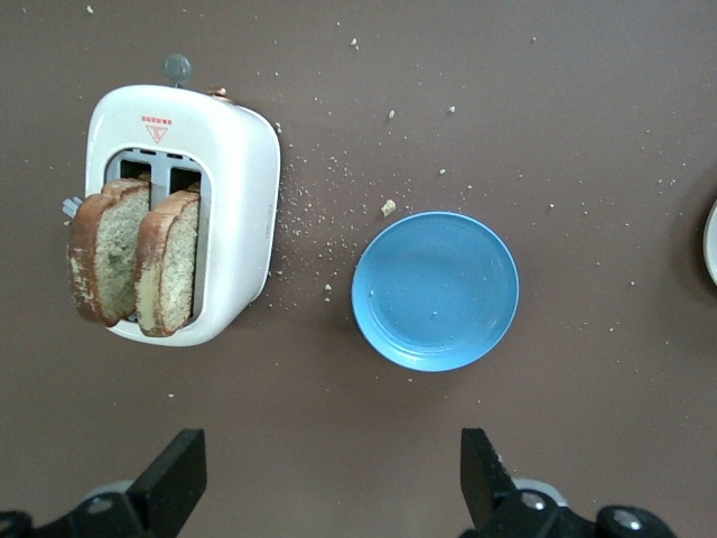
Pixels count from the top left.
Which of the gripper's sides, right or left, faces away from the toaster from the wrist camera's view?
right

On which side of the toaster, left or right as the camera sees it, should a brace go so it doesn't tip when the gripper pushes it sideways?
left

